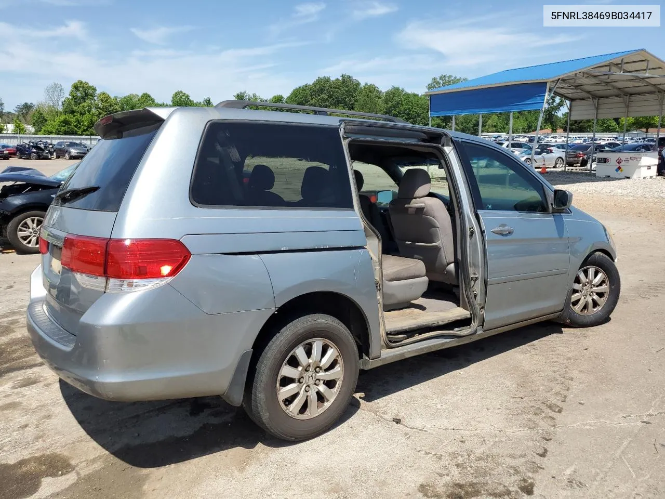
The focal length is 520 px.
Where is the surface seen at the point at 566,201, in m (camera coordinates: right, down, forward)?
(2.07, -0.42, 4.62)

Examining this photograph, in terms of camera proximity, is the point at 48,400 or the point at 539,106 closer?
the point at 48,400

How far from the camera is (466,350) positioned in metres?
4.72

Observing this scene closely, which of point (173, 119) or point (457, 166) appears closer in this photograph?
point (173, 119)

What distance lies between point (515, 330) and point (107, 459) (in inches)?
154

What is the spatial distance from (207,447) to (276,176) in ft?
5.45

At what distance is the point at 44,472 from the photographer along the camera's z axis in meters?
2.86

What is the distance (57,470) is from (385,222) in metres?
3.41

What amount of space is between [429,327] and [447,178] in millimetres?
1180

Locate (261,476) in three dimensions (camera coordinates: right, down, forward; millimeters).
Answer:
(-386, 1227, 2832)

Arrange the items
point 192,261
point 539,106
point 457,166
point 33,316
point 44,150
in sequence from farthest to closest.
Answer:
point 44,150
point 539,106
point 457,166
point 33,316
point 192,261

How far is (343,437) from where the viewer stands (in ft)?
10.6

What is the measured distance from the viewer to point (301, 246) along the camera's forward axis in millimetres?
2965

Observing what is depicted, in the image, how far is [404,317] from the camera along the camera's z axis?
161 inches

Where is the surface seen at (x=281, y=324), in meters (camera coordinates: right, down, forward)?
(-0.29, 0.42, 2.98)

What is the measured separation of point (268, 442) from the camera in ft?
10.4

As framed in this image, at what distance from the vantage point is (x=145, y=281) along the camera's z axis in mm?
2506

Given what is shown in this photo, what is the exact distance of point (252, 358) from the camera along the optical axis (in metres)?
2.94

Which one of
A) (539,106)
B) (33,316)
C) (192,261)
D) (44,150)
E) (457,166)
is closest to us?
(192,261)

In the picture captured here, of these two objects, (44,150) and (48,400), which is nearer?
(48,400)

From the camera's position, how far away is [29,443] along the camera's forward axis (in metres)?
3.15

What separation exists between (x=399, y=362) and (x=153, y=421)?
6.64 feet

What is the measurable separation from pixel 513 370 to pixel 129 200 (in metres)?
3.24
